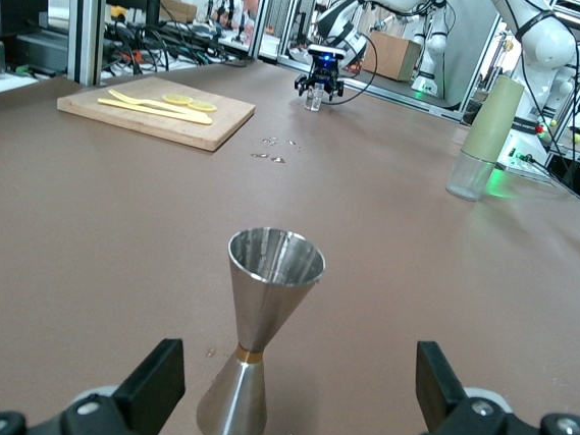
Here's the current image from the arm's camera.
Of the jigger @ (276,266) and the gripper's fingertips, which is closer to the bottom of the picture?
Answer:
The gripper's fingertips are nearer the bottom of the picture than the jigger @ (276,266).
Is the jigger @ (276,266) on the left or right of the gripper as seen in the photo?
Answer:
My answer: left.
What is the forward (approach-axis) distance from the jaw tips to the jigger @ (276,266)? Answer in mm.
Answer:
42 millimeters.
